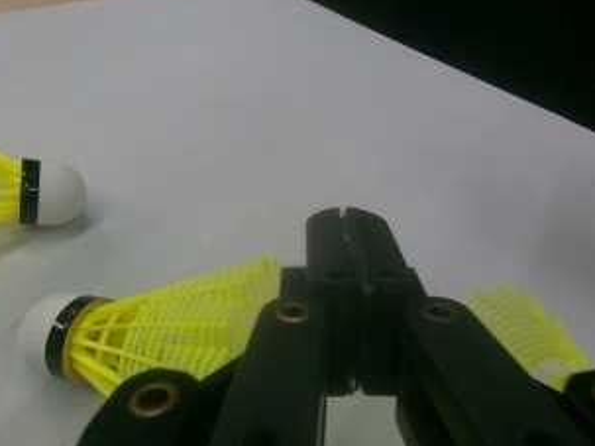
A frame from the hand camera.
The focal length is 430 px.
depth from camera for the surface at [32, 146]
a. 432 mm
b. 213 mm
b
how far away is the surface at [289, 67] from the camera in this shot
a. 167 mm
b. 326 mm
b
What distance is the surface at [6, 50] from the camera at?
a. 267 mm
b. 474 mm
a
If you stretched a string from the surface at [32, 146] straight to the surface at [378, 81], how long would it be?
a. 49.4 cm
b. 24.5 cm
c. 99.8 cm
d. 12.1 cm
b
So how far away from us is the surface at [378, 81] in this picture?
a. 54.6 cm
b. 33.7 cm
b
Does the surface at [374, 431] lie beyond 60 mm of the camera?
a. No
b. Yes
b
